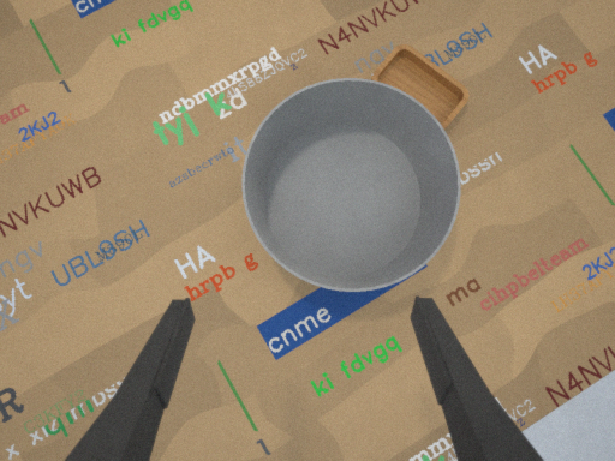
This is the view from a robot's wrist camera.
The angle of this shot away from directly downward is 7°.
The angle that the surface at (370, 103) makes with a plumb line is 6°.
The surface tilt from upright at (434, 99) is 90°.
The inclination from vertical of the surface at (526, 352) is 90°.
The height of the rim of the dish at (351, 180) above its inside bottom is 52mm.
